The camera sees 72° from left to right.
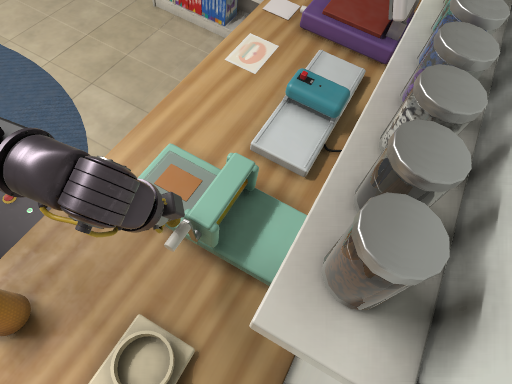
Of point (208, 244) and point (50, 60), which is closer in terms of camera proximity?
point (208, 244)

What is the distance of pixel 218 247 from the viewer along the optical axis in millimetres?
683

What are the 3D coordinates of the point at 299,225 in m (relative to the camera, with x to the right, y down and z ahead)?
(0.090, 0.069, 0.728)

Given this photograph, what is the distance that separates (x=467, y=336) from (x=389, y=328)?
45 mm

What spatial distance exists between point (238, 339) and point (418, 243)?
1.743ft

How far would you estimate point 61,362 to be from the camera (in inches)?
22.90

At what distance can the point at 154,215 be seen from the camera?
44.4cm

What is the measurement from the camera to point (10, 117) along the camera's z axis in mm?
1808

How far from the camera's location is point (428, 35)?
0.378 meters

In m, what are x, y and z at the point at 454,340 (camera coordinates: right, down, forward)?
(0.107, 0.080, 0.190)

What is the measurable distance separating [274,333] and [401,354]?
0.250 ft

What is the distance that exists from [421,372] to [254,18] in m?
1.128

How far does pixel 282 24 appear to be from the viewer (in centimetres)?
112.0

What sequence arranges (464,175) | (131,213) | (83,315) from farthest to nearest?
(83,315) → (131,213) → (464,175)

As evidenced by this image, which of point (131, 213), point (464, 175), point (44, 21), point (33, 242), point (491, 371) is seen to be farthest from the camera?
point (44, 21)

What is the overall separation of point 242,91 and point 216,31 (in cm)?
159.9

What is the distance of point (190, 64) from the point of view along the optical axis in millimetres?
2163

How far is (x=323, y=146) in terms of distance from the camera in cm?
88.3

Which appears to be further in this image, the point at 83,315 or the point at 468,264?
the point at 83,315

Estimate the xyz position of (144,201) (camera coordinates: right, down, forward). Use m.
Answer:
(-0.135, 0.012, 0.429)

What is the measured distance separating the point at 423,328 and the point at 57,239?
26.61 inches

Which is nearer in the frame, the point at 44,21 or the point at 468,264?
the point at 468,264

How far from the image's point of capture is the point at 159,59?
2.154 metres
